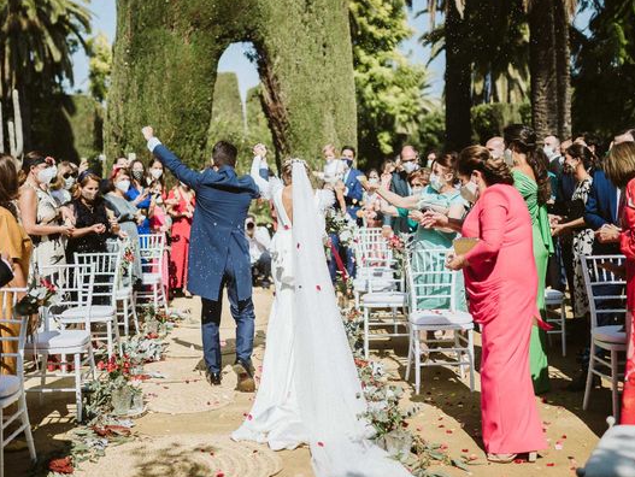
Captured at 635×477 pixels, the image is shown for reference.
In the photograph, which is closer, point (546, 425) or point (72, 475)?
point (72, 475)

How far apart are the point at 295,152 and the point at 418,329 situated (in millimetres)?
8521

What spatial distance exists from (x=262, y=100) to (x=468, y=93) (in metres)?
5.37

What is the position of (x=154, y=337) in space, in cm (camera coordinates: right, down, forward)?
(-197, 121, 813)

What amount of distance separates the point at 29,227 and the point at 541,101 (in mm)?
9019

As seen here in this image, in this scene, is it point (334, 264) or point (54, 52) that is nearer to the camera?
point (334, 264)

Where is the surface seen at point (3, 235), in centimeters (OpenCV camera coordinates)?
(-218, -2, 458)

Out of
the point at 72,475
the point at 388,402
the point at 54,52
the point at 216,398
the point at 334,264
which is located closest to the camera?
the point at 72,475

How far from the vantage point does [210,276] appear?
592cm

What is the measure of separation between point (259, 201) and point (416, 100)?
2591 cm

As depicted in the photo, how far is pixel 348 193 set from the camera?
11.8 meters

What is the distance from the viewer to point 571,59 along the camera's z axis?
784 inches

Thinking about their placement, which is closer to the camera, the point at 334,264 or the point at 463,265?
the point at 463,265

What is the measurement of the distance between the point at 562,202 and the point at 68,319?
5.26 meters

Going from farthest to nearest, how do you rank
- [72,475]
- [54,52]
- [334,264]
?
[54,52]
[334,264]
[72,475]

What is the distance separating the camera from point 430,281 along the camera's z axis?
6589 millimetres

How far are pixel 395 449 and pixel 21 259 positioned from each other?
2.91 metres

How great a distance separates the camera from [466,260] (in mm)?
4458

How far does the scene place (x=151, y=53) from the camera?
12217 mm

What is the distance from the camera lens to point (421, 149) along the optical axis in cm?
3863

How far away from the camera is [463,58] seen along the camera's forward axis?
54.2 ft

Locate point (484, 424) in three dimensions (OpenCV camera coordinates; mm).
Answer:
(1097, 1220, 4482)

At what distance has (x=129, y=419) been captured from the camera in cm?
524
